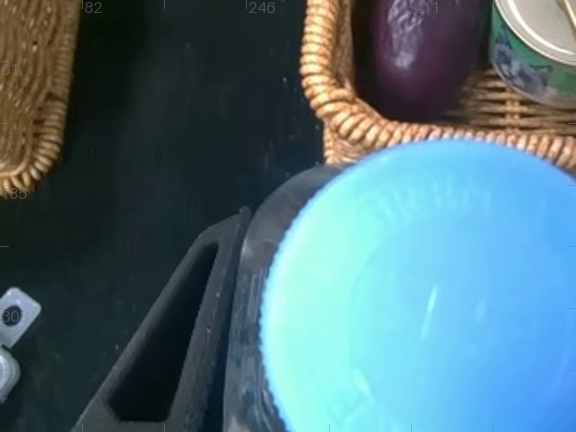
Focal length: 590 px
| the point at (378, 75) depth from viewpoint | 7.9in |
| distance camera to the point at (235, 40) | 9.8in |
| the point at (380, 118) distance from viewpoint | 6.3in |
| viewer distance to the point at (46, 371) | 8.8in |
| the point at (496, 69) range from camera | 8.6in |
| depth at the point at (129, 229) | 9.2in |
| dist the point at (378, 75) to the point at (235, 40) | 2.9in |
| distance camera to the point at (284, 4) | 9.8in |
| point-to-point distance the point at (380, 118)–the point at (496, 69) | 3.3in |
